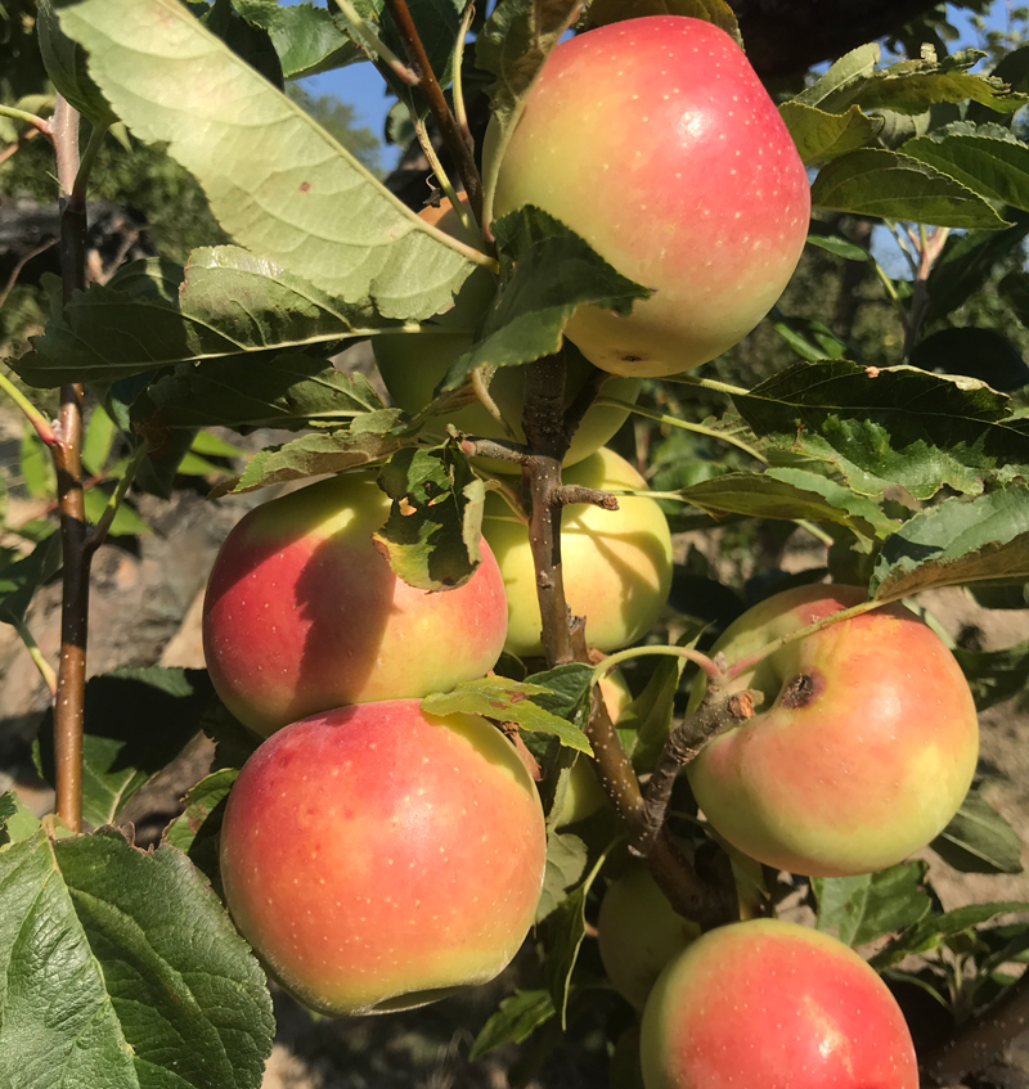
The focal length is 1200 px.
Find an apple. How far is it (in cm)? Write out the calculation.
Location: (661, 185)
Edge pixels: (607, 26), (718, 352)
Size in the image = sqrt((718 - 607)**2 + (352 - 26)**2) = 344 px
Physical size ~ 7.3 cm
Distance = focal length * physical size / size in the image = 1200 * 7.3 / 344 = 25.5 cm
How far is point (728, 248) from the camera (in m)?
0.25
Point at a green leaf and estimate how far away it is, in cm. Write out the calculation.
Location: (193, 323)
Edge pixels: (34, 338), (381, 318)
Size in the image = sqrt((381 - 34)**2 + (338 - 318)**2) = 348 px
Physical size ~ 8.0 cm
Distance = focal length * physical size / size in the image = 1200 * 8.0 / 348 = 27.6 cm
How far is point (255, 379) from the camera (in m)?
0.29
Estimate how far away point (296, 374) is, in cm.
28.6
